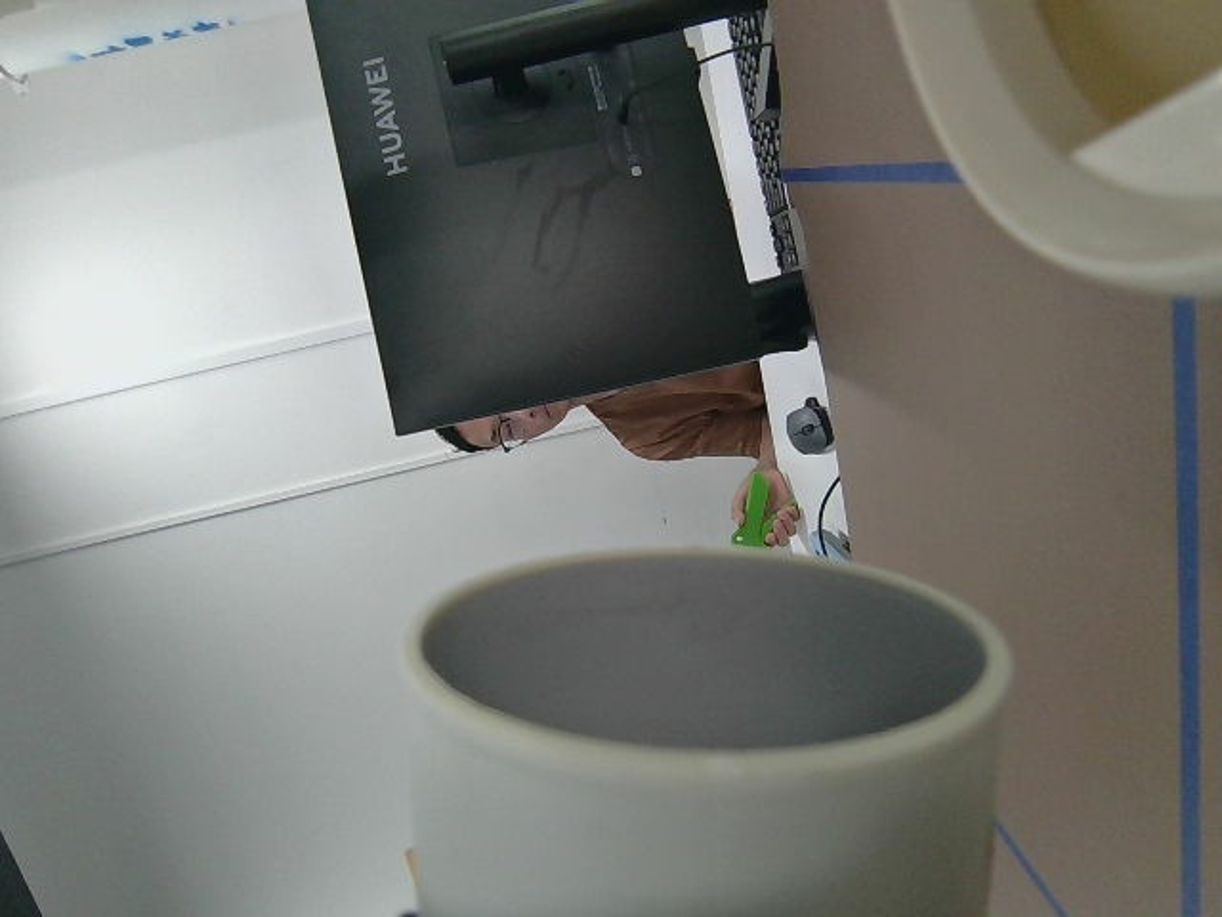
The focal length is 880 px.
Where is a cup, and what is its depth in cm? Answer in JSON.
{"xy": [676, 734], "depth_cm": 15.6}
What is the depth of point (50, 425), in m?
2.565
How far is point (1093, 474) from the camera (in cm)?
35.7
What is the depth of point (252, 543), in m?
2.688
